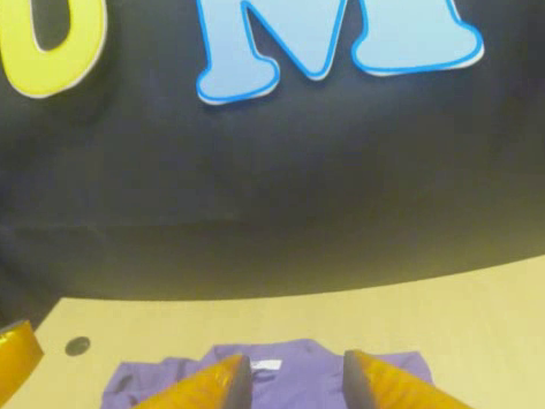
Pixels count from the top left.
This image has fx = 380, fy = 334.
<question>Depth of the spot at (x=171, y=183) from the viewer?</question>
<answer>around 55.5 centimetres</answer>
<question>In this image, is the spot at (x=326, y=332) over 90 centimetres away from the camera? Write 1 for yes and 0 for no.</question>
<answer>0</answer>
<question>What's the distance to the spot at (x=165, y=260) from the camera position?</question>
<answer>around 63.3 centimetres</answer>
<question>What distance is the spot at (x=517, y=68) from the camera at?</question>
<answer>around 37.2 centimetres</answer>
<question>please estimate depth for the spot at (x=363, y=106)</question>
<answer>around 44.3 centimetres</answer>
